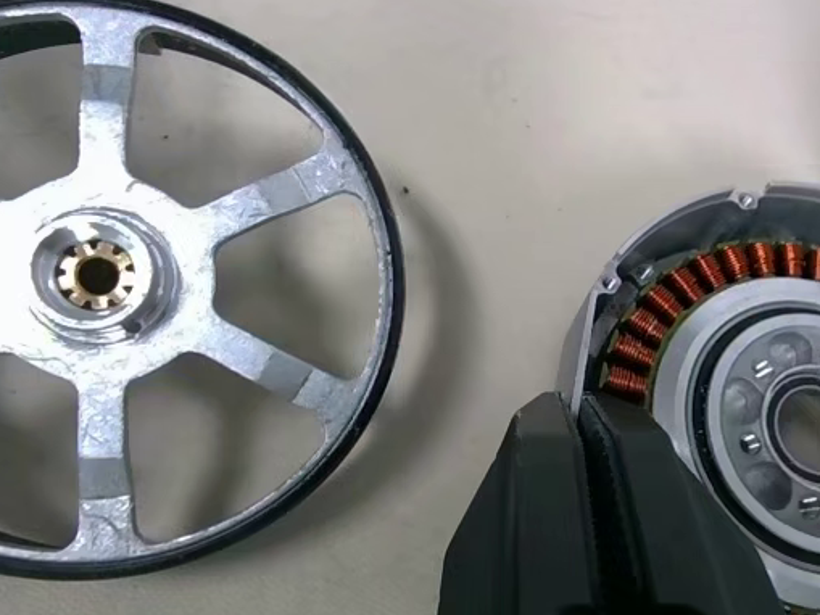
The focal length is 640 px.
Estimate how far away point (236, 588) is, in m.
0.101
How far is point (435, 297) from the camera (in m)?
0.125
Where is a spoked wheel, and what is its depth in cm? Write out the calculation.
Location: (111, 263)
Endpoints: (198, 16), (198, 556)
Apparent size = 556 - 16 = 540 px
Physical size ≈ 8.3 cm
Distance = focal length * physical size / apparent size = 640 * 8.3 / 540 = 9.8 cm
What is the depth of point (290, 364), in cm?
9.5
